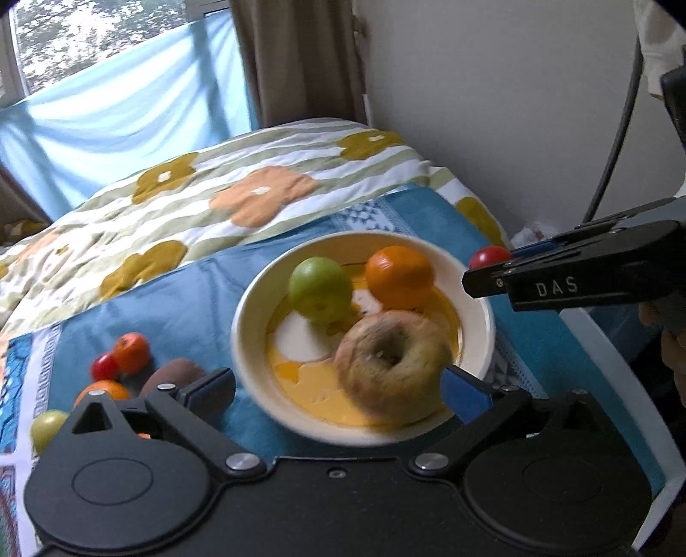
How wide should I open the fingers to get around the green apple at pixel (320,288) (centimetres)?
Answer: I'd estimate 5.0 cm.
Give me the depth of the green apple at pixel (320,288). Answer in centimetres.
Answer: That's 24.3 cm.
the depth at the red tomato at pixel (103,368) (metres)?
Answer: Close to 0.238 m.
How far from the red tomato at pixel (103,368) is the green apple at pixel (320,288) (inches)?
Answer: ~8.7 in
